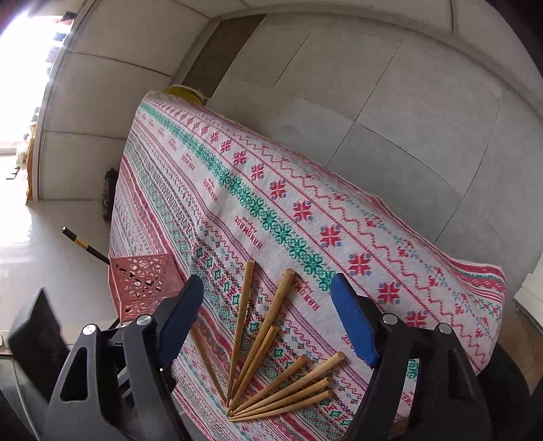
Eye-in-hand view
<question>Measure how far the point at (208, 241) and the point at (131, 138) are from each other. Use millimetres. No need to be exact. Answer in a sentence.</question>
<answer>A straight line from the point at (208, 241) to the point at (131, 138) would be 447 mm long.</answer>
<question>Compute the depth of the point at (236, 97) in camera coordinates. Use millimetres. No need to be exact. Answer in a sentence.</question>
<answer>The point at (236, 97) has a depth from the camera of 649 mm.</answer>
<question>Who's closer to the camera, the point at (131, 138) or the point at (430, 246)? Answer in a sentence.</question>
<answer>The point at (131, 138) and the point at (430, 246) differ in depth, and the closer of them is the point at (430, 246).</answer>
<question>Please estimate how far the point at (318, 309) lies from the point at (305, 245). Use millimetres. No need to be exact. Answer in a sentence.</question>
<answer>The distance of the point at (318, 309) from the point at (305, 245) is about 51 mm.</answer>
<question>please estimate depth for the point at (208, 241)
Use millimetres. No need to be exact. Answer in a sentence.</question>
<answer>The camera sees the point at (208, 241) at a depth of 224 mm.</answer>
